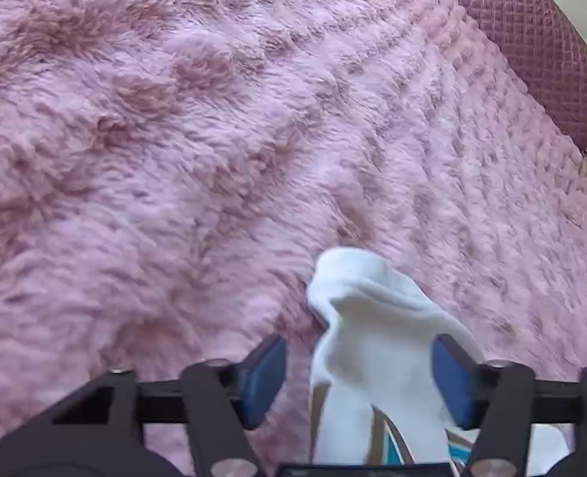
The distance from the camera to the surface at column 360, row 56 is 53 cm.
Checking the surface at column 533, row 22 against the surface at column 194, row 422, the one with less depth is the surface at column 194, row 422.
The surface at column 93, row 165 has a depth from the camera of 20 cm.
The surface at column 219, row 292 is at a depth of 21 cm.
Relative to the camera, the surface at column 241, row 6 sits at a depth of 36 cm.
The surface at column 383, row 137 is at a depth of 42 cm.
